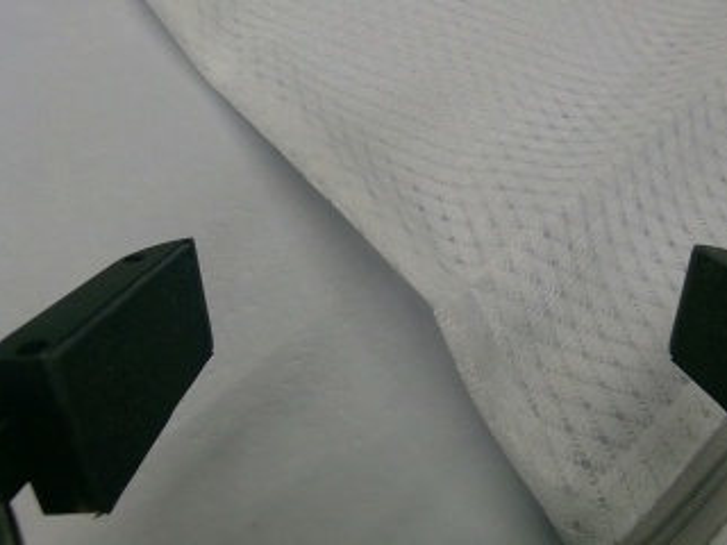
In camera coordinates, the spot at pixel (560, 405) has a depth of 115 millimetres.
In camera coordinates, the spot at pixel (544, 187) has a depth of 139 millimetres.
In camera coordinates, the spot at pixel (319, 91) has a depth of 158 millimetres.
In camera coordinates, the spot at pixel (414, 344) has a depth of 126 millimetres.
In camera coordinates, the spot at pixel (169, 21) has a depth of 175 millimetres.
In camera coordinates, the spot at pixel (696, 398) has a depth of 104 millimetres.
